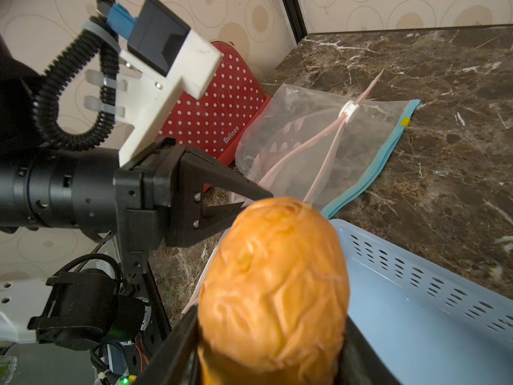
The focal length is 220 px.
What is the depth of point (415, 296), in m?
0.232
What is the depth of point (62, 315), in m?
0.278
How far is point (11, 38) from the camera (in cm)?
36.9
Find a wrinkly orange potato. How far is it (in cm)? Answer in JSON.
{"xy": [273, 283], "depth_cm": 6.6}
